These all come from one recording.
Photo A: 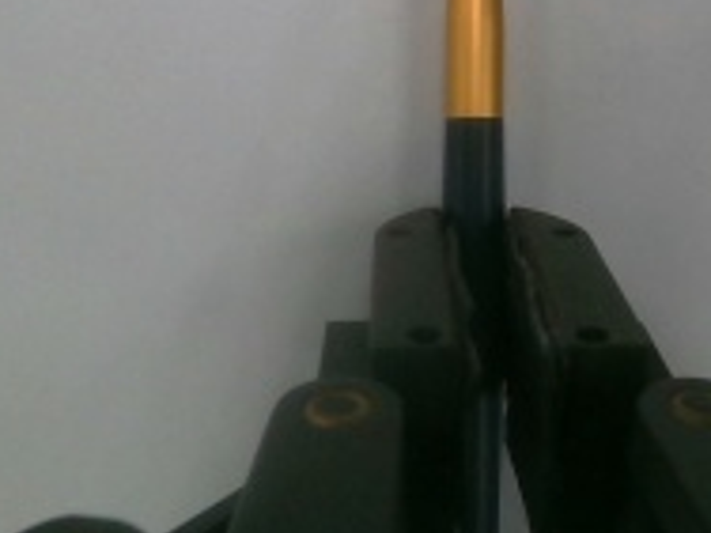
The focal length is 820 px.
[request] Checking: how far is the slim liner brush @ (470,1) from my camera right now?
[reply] 9.9 cm
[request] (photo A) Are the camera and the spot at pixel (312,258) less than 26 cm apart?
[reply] Yep
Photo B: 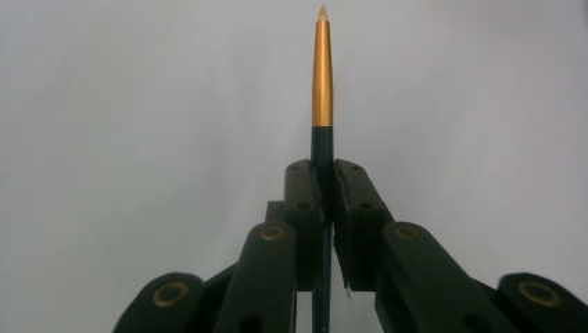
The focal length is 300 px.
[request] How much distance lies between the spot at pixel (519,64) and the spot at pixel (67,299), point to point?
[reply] 27.2 cm
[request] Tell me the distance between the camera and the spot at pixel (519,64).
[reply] 18.6 cm
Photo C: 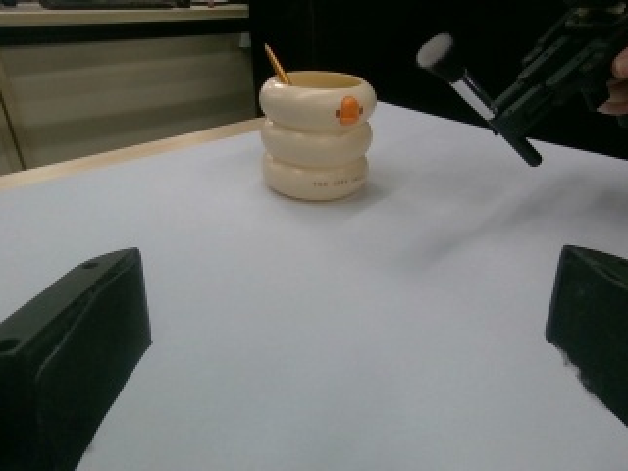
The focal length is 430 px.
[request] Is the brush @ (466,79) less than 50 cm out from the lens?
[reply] Yep
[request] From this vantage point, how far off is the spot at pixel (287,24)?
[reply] 142.4 cm
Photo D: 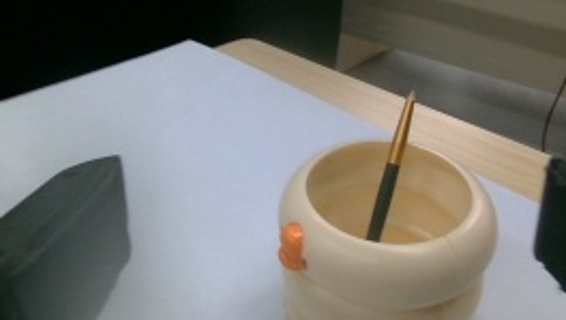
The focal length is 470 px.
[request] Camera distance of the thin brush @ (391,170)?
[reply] 24.2 cm
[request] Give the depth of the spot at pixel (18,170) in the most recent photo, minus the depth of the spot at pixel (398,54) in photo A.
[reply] 30.8 cm
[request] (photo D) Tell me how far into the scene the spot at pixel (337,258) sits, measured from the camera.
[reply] 19.5 cm
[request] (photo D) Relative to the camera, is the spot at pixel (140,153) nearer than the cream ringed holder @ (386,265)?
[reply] Nope
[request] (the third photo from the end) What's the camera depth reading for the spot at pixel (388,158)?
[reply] 16.1 cm
